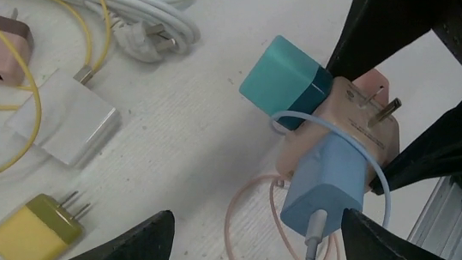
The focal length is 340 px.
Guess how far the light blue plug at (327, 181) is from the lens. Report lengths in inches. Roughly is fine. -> 6 inches
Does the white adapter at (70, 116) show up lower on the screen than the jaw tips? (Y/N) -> N
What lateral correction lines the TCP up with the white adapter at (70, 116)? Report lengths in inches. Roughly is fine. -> Left by 6 inches
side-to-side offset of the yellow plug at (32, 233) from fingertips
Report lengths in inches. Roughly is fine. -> Left by 6 inches
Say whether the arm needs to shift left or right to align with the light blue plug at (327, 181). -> Right
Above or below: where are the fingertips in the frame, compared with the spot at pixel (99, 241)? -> Above
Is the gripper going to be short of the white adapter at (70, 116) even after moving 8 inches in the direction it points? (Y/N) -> N
